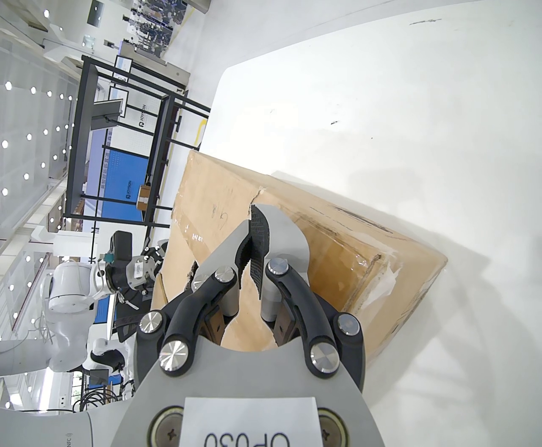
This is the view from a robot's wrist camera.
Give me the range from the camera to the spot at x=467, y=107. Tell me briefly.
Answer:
That's 0.168 m.
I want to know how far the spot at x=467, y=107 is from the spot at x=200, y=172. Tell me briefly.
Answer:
I'd say 0.281 m.
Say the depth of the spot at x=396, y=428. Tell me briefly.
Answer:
About 0.183 m.
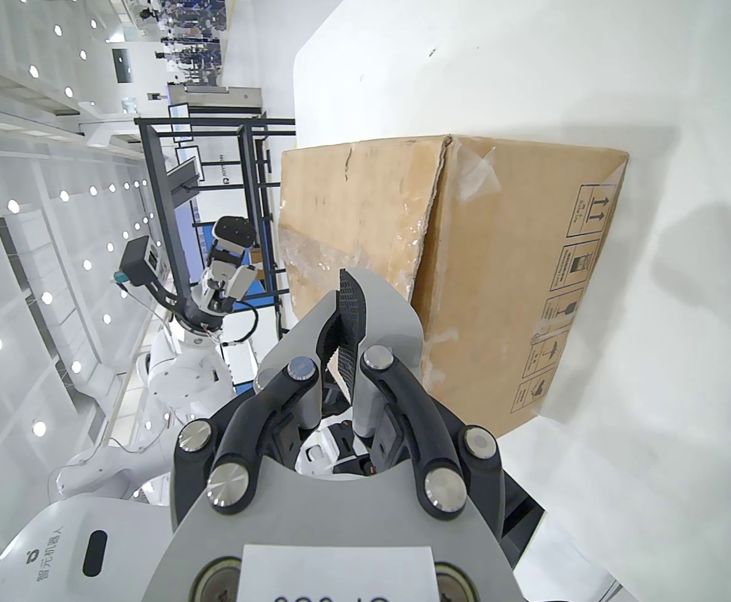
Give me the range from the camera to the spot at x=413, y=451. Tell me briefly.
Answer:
That's 0.068 m.
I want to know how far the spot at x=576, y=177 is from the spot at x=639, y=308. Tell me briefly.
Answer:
I'd say 0.107 m.
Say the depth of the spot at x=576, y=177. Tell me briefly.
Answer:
About 0.164 m.
